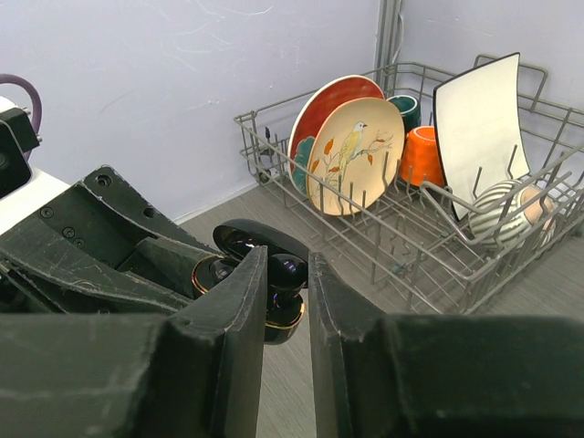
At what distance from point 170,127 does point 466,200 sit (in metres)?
0.514

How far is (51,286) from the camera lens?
17.6 cm

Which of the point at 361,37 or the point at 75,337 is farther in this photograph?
the point at 361,37

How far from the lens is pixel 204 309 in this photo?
8.4 cm

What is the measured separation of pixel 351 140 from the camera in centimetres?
56.3

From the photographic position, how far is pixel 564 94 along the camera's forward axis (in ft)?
1.955

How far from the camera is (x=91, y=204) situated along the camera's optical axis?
0.663 feet

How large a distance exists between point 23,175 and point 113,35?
1.341 feet

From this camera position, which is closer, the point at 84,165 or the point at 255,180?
the point at 84,165

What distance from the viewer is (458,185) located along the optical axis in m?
0.557

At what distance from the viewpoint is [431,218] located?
622mm

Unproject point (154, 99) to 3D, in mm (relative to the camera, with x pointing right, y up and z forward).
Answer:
(-229, 197, 585)

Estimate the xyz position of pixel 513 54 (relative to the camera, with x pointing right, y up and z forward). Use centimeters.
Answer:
(35.6, 26.6, 57.3)

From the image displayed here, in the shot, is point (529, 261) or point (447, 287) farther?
point (447, 287)

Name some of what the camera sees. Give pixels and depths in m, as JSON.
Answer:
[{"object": "case", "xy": [292, 321], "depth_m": 0.158}]

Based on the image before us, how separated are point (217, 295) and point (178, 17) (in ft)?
1.899

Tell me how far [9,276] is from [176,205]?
0.539 metres

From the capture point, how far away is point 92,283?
0.168 m
